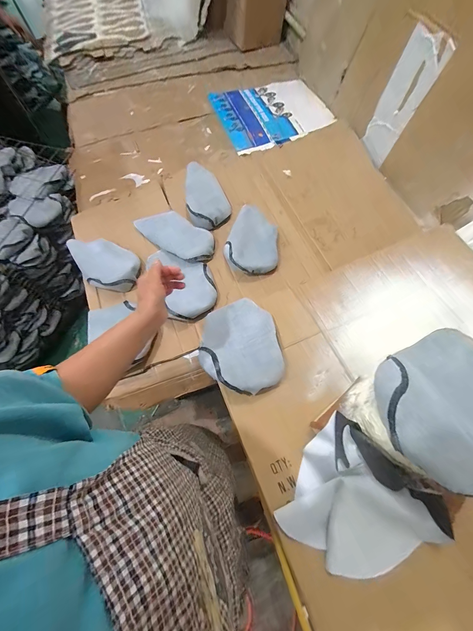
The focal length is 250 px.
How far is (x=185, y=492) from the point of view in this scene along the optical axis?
0.278 metres

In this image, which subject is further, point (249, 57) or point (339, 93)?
point (249, 57)

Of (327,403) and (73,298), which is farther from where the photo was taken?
(73,298)

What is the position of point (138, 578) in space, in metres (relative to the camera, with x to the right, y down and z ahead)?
(-0.070, 0.188, 0.181)

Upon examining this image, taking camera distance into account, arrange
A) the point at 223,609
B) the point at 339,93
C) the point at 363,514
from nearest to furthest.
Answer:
the point at 223,609 → the point at 363,514 → the point at 339,93

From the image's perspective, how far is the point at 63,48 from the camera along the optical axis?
141.3cm

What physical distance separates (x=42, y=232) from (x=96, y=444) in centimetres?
125.8

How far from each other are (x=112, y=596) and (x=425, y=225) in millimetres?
1158

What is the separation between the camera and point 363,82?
1031 mm

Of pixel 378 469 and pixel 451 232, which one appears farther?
pixel 451 232

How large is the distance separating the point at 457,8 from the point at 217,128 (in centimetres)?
82.1

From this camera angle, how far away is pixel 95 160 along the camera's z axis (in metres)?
1.104

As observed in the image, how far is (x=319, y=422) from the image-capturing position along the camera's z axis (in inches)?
20.23

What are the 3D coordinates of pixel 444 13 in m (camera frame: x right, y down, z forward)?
(0.625, -0.906, 0.757)

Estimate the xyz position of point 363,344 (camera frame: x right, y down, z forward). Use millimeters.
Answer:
(312, 70, 623)

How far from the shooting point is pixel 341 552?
434mm

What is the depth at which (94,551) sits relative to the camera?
0.172m

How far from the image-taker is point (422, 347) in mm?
502

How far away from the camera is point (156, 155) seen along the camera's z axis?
1131mm

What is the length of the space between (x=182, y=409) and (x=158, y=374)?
2.078 feet

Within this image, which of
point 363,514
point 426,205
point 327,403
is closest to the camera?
point 363,514

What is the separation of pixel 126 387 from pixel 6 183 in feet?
4.188

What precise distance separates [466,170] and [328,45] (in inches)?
30.42
